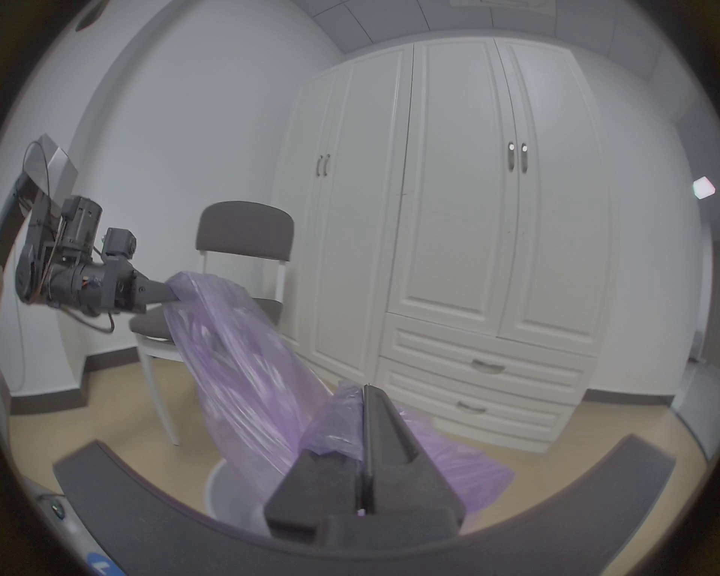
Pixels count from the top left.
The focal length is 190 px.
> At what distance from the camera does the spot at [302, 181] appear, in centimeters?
89.6 cm
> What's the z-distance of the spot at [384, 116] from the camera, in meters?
0.655 m
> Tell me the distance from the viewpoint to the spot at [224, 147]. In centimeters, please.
77.9 cm
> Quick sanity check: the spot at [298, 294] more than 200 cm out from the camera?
nope
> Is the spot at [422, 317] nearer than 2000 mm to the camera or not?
yep
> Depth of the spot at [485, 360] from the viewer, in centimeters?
55.6 cm
